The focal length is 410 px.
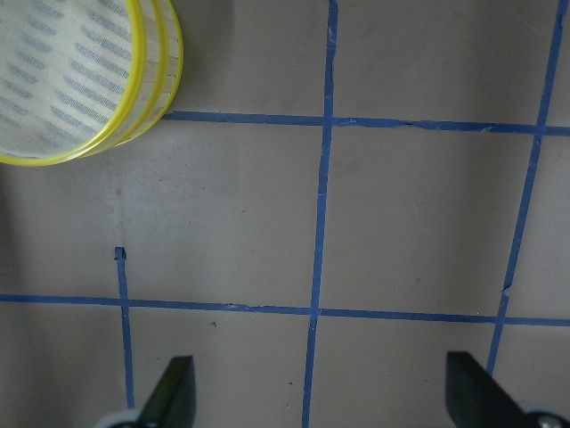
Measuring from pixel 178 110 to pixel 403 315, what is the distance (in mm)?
367

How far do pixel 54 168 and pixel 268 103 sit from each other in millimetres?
261

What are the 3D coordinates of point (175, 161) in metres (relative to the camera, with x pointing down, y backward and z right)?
(-0.062, -0.478, -0.127)

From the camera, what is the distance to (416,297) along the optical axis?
516 millimetres

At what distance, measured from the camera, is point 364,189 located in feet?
1.573

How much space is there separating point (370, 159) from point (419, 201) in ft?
0.250

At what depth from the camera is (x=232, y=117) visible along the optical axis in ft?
1.518

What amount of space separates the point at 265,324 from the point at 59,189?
0.299 metres

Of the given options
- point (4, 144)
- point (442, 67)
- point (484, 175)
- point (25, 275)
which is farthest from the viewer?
point (25, 275)

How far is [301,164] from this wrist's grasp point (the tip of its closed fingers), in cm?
33.5

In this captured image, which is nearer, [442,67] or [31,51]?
[31,51]

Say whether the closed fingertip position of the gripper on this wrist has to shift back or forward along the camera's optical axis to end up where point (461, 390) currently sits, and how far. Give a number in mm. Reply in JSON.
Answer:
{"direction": "back", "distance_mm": 28}

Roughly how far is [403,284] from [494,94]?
24.0 centimetres

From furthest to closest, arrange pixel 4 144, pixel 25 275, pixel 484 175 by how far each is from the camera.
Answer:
pixel 25 275 > pixel 484 175 > pixel 4 144

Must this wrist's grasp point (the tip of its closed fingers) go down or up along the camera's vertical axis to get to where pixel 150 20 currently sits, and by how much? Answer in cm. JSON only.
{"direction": "up", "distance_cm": 22.5}

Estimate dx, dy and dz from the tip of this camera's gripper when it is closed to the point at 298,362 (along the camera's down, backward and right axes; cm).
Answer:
(13.6, -38.4, 0.4)

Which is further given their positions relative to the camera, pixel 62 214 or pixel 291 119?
pixel 62 214

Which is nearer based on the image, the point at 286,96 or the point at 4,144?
the point at 4,144

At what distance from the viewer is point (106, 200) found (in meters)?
0.492

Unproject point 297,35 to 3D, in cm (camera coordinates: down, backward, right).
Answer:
(-19.0, -43.7, 1.1)

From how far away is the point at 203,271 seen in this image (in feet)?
1.683

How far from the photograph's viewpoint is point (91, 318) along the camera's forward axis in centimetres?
53.3

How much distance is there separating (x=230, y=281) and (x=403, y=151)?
0.259 metres

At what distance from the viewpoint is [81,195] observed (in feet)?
1.610

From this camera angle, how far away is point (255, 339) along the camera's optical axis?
1.761ft

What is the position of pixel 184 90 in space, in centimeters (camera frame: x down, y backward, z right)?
(-13.8, -45.6, -11.2)

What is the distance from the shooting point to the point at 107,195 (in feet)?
1.608
